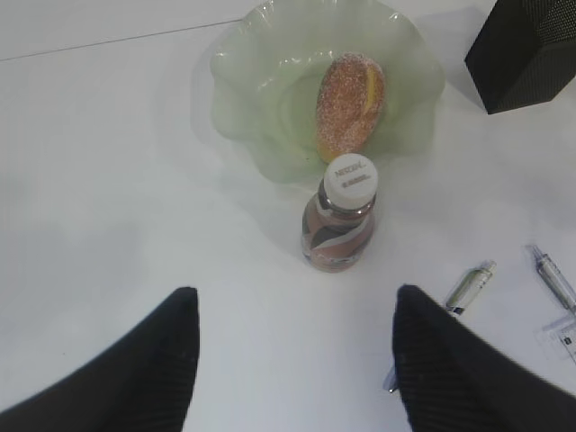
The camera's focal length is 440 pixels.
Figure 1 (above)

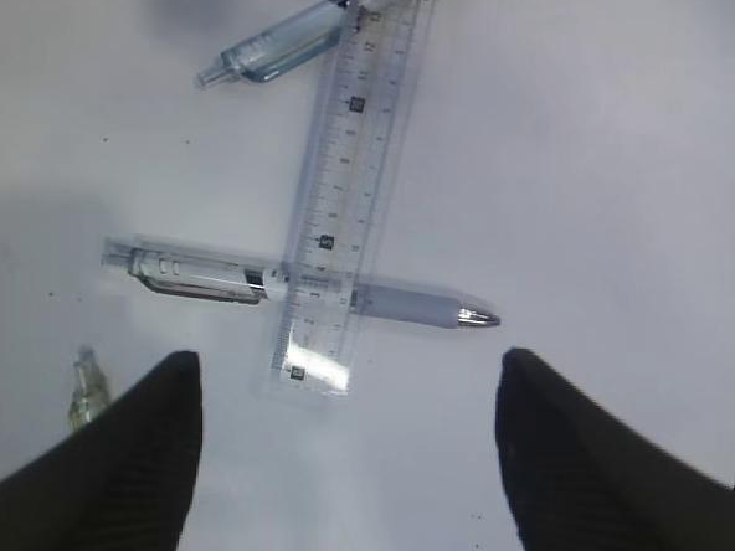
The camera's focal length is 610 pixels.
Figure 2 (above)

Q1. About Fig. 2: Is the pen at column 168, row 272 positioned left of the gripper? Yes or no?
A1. yes

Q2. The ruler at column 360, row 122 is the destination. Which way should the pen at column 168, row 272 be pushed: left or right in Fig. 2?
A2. right

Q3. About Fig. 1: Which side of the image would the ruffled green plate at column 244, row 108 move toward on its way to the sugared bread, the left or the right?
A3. right

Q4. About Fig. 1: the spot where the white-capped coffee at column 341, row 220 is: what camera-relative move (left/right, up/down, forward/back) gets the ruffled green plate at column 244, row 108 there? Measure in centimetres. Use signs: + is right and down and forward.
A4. 7.8, 10.5, -14.8

